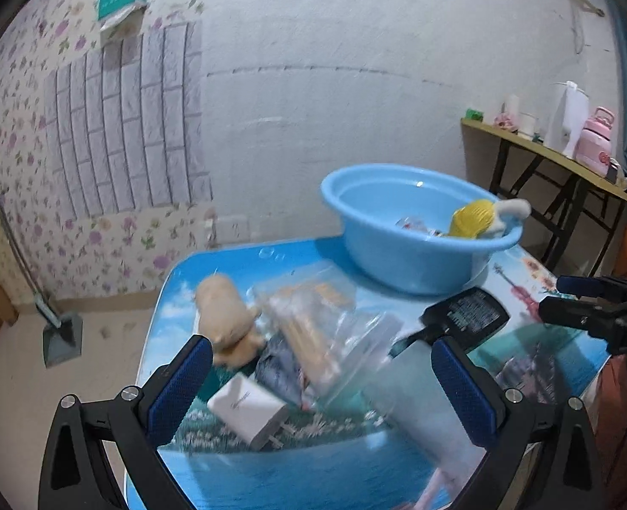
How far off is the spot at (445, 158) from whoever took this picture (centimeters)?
84.9 cm.

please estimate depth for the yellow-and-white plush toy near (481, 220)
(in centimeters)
23.1 cm.

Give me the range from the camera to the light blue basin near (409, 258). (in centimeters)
23.5 cm.

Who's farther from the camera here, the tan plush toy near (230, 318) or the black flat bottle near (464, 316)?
The black flat bottle.

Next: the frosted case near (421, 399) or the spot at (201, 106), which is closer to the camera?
The frosted case near (421, 399).

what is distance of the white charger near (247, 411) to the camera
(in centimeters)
14.5 cm.

